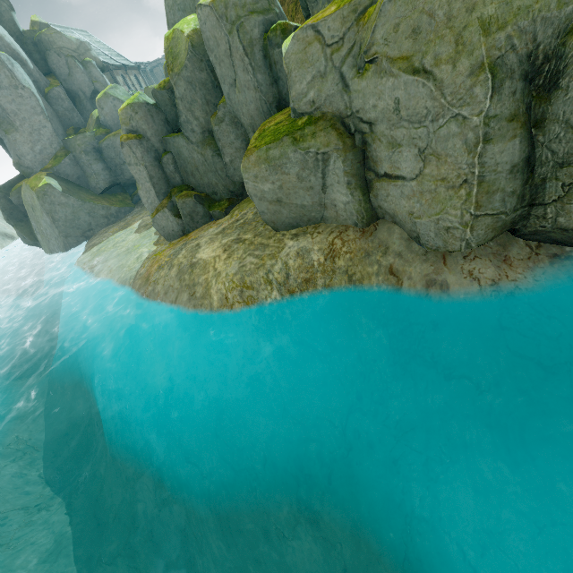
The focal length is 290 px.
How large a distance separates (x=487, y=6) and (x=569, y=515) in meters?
7.79

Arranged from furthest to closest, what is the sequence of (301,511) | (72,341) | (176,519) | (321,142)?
1. (72,341)
2. (176,519)
3. (301,511)
4. (321,142)

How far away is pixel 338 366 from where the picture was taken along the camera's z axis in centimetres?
779

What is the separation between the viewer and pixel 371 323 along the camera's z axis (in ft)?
24.2

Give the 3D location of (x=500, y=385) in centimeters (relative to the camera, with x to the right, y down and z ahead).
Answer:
(424, 196, 568)

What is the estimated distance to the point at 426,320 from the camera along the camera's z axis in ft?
21.5

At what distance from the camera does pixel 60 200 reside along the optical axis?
2344cm

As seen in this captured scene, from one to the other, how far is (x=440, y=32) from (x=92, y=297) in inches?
676

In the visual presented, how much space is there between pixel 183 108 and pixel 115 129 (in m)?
18.0

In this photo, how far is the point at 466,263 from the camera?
6.27 meters

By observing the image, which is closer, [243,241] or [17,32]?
[243,241]

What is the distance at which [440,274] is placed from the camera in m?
6.44

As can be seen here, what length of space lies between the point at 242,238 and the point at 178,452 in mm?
7185

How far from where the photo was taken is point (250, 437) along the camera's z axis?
8.29m

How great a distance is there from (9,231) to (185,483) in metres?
60.3

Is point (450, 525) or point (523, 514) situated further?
point (450, 525)

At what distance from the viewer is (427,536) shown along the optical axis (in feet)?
18.6

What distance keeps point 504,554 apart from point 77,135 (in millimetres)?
34097

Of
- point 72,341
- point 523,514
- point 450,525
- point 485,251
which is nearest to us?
point 523,514

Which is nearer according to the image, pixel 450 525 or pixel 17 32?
pixel 450 525

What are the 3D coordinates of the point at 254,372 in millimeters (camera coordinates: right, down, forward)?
(-946, 2570, 8523)

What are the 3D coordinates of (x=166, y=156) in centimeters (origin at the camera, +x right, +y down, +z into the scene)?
(-545, -590, 1298)

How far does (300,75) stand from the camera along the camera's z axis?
702 centimetres
